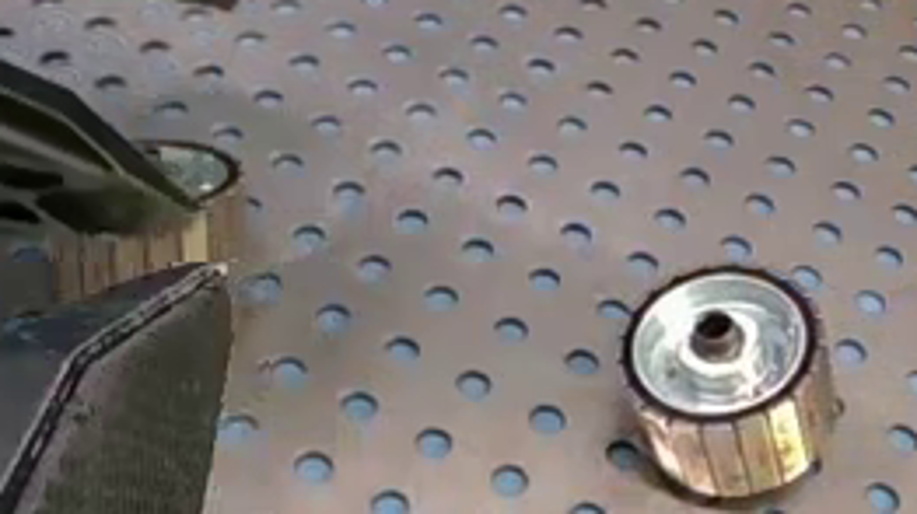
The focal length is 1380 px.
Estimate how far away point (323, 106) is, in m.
0.299
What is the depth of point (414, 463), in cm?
23.7
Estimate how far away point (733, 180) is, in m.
0.298
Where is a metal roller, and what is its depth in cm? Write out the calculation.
Location: (726, 351)
Endpoints: (701, 271), (762, 493)
Size in pixels = sqrt((762 - 701)**2 + (493 - 271)**2) = 230 px
Physical size ~ 3.9 cm
Distance from the camera = focal length * physical size / size in pixels = 1380 * 3.9 / 230 = 23.4 cm
